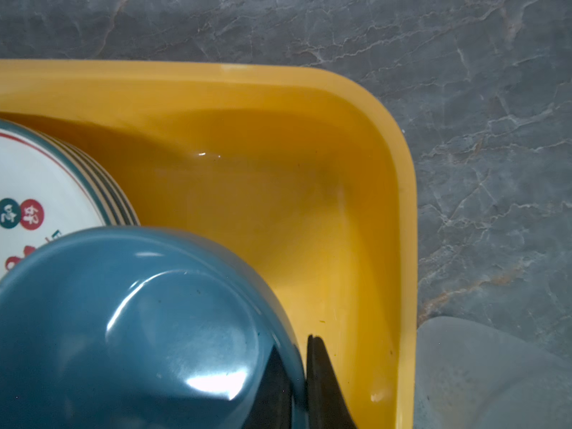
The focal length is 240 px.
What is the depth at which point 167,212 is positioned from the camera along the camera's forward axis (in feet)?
0.588

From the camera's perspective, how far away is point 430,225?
169mm

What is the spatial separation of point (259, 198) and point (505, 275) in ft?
0.601

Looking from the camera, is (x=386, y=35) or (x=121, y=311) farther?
(x=386, y=35)

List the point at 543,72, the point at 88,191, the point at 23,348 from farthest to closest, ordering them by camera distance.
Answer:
the point at 543,72 → the point at 88,191 → the point at 23,348

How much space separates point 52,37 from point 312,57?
7.88 inches

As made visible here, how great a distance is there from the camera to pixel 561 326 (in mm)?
162

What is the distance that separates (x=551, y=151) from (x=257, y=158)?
0.681ft

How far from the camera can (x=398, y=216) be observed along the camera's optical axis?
100mm

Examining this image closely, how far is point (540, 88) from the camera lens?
0.160m

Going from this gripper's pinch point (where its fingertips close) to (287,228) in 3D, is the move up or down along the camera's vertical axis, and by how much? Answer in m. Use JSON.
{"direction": "up", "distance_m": 0.040}

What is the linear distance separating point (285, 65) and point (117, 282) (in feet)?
0.537

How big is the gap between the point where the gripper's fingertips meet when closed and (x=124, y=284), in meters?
0.074

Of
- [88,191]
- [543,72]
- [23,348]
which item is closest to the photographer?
[23,348]

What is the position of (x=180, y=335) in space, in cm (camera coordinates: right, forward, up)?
(-4.5, 10.6, -4.9)

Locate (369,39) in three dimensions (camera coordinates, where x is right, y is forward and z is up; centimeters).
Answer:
(6.1, 17.1, 11.9)

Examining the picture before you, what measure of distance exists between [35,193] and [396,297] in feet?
0.723

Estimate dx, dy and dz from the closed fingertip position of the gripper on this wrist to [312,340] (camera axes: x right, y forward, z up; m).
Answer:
(0.007, -0.003, 0.005)

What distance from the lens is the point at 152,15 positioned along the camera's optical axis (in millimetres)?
184

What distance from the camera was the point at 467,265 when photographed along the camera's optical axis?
0.167 m

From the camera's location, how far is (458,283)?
6.60 inches

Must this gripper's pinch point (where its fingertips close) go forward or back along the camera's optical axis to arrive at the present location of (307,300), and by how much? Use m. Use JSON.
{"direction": "forward", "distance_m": 0.076}

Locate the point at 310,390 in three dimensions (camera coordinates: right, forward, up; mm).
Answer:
(7, 68, -47)

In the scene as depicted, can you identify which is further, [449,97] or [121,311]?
[449,97]

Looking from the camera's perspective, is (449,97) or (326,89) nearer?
(326,89)

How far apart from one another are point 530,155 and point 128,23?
0.308 metres

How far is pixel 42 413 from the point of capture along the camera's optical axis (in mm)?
93
